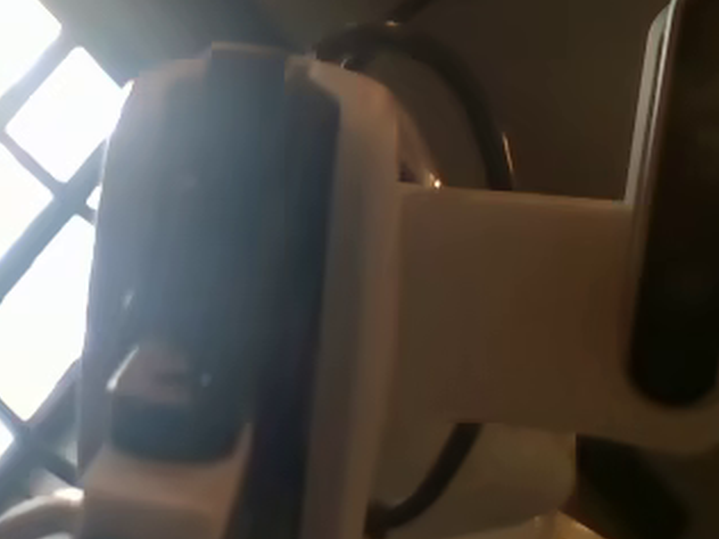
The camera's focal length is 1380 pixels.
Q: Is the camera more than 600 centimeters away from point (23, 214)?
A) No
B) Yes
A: A
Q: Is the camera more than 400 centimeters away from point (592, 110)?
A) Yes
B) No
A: B
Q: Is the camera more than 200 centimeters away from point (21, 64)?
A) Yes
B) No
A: A
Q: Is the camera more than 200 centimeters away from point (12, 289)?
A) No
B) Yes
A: B
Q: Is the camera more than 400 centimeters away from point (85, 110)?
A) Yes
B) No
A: B
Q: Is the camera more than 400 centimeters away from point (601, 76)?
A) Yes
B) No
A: B
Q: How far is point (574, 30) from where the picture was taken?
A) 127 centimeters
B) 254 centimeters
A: B
